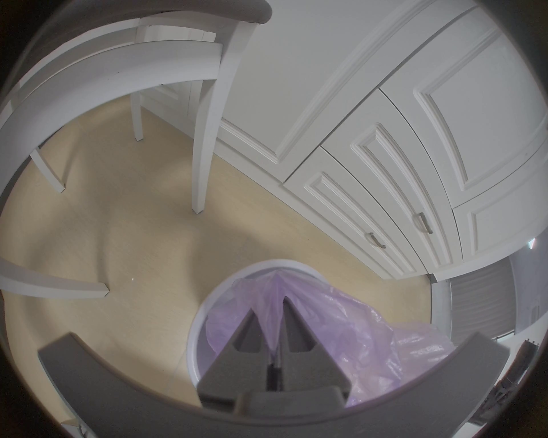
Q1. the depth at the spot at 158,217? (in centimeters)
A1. 34

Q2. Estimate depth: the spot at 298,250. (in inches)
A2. 20

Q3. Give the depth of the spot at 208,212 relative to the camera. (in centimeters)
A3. 41

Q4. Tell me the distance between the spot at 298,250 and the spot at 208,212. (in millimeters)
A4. 322

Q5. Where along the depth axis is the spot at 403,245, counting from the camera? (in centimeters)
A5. 44

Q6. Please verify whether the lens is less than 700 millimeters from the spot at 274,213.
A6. yes

